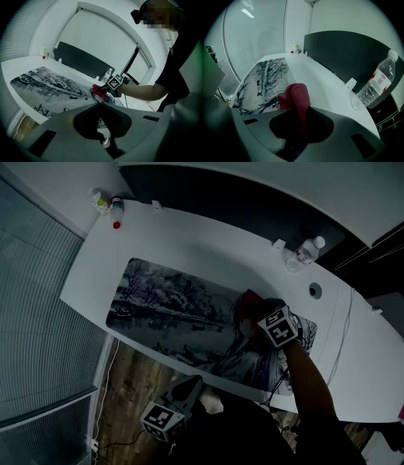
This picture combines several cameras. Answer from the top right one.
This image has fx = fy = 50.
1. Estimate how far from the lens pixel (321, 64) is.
357 millimetres
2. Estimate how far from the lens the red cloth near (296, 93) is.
111 millimetres
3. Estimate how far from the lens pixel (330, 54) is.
252 millimetres
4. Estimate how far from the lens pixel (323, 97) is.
152 millimetres
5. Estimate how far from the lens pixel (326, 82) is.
213 millimetres
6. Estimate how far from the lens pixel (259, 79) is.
195 millimetres
